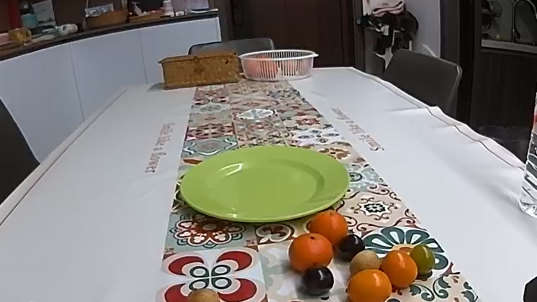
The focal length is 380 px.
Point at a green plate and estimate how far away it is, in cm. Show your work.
Pixel: (250, 184)
Edge pixels: (180, 188), (348, 180)
Size in the image = √((348 - 180)² + (188 - 180)²) = 168 px
Actual size ≈ 21.4 cm
Depth = focal length · actual size / size in the image = 380 · 21.4 / 168 = 48.4 cm
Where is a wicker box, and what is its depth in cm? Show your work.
Pixel: (219, 66)
Edge pixels: (163, 73), (238, 65)
Size in the image = √((238 - 163)² + (73 - 65)²) = 75 px
Actual size ≈ 24.9 cm
Depth = focal length · actual size / size in the image = 380 · 24.9 / 75 = 126.2 cm
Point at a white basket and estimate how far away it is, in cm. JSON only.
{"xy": [281, 63], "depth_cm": 114.5}
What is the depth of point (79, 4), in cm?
213.5
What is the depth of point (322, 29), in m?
2.415
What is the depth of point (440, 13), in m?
1.670
